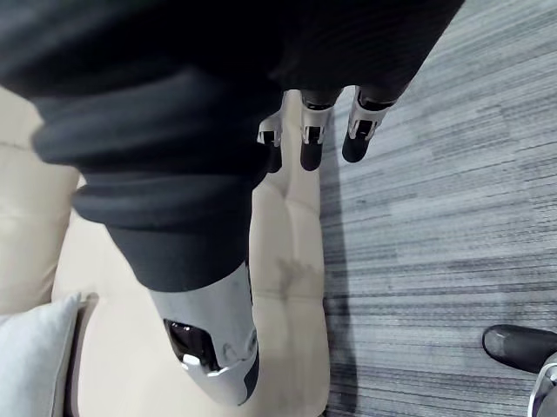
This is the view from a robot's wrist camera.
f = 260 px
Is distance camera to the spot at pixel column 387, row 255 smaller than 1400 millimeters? Yep
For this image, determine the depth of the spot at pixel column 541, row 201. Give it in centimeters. That's 48.6 centimeters.
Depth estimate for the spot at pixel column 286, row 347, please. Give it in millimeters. About 447 millimeters.
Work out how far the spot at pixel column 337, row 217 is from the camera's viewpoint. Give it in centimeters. 70.2 centimeters.
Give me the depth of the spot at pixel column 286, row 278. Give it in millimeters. That's 504 millimeters.
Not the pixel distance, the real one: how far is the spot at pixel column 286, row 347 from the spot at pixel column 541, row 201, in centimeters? About 54.6 centimeters.
